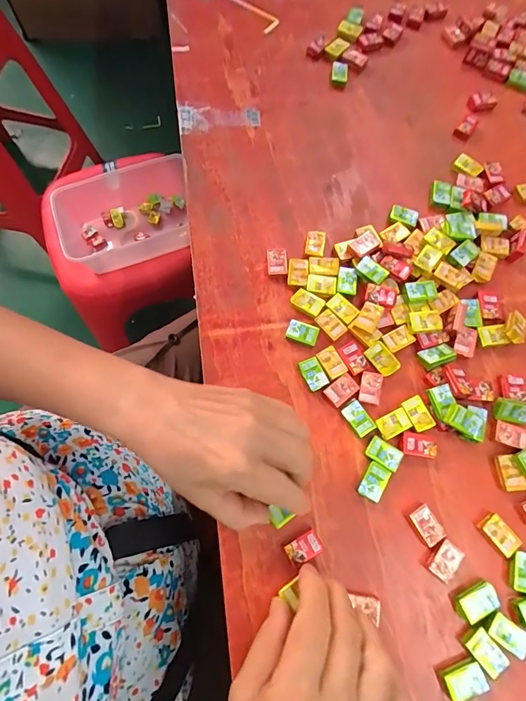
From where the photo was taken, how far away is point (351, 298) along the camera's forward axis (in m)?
0.33

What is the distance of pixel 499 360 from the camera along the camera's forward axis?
1.046 ft

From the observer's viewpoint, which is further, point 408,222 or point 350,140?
point 350,140

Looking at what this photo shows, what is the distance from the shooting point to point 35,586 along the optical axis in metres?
0.20

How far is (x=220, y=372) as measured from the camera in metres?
0.31

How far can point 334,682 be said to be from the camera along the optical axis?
7.68 inches

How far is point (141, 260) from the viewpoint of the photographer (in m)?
0.66

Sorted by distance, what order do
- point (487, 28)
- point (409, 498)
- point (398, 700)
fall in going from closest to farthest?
point (398, 700) < point (409, 498) < point (487, 28)

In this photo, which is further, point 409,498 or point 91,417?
point 409,498

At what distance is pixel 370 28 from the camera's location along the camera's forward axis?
1.385 feet

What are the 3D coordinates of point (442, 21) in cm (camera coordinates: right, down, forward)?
(20.4, -37.5, 43.6)

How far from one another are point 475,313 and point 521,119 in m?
0.24

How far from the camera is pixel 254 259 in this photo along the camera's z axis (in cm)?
34.2

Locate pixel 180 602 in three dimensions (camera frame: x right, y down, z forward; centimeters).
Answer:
(-7.0, 21.3, 32.3)

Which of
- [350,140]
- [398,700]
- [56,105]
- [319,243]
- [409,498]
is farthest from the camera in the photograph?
[56,105]

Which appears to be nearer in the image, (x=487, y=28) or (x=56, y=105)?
(x=487, y=28)

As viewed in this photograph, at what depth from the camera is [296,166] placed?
0.38m

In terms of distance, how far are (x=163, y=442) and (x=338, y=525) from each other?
0.14 metres

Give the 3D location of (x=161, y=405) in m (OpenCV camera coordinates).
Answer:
(-0.064, 0.034, 0.240)

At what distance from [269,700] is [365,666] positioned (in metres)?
0.06

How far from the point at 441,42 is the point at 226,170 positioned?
29.6 centimetres

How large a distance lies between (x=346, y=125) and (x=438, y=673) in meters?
0.47

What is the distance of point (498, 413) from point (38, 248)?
1089 millimetres
